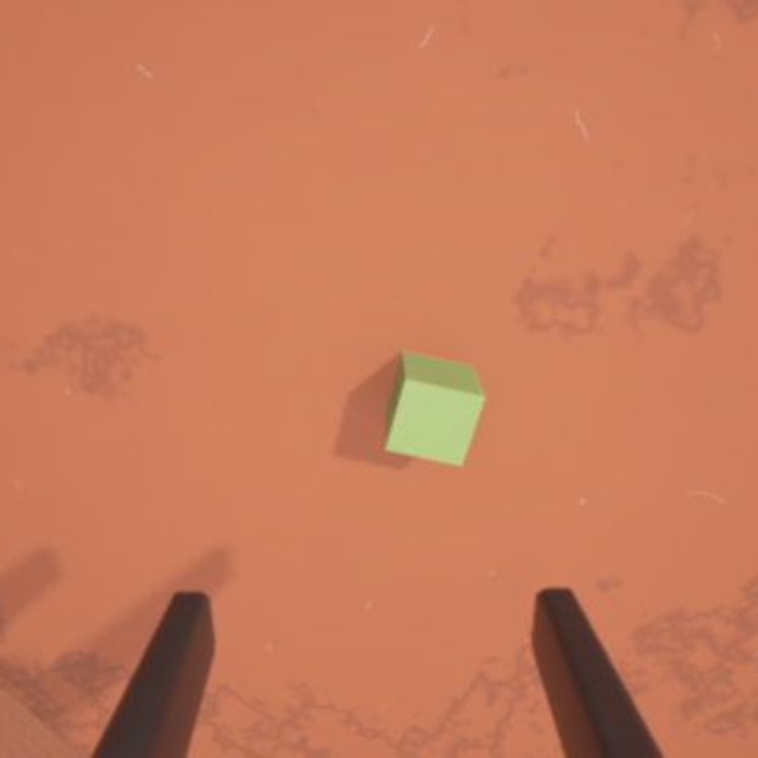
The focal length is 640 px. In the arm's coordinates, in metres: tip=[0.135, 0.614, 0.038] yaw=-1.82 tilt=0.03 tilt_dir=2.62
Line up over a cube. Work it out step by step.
Cube: pixel (433, 407)
Going straight down, the gripper lands at: (371, 371)
Error right in the picture ≈ 0.020 m
Error up in the picture ≈ -0.002 m
Picture right, in the arm's axes = (cos(yaw), sin(yaw)) = (cos(-1.82), sin(-1.82)) = (-0.247, -0.969)
Picture up, in the arm's axes = (-sin(yaw), cos(yaw)) = (0.969, -0.247)
Move = error right · picture right + error up · picture up = 0.020 · (-0.247, -0.969) + (-0.002) · (0.969, -0.247) = (-0.007, -0.019) m
Goal = tip + move = (0.135, 0.614) + (-0.007, -0.019) = (0.128, 0.595) m
Length of the move = √((-0.007)² + (-0.019)²) = 0.02025 m
Lined up to begin with (within 0.02 m)? 0.02025 ≥ 0.02, so no
